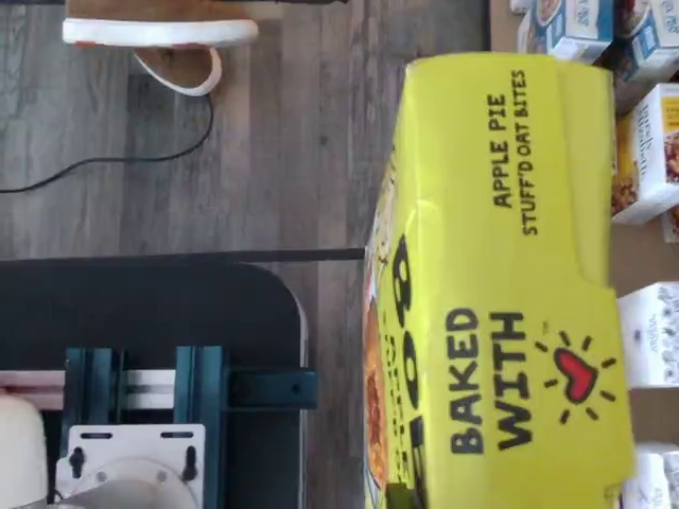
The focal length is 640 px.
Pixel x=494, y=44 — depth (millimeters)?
1042 millimeters
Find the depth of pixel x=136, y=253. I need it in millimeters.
1058 millimeters
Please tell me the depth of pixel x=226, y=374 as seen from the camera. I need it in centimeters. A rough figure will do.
63 centimeters
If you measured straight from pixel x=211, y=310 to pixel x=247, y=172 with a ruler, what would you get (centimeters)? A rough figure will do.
44 centimeters
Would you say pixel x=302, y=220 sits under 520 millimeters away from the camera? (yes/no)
no
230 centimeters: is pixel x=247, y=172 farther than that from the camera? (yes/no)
no
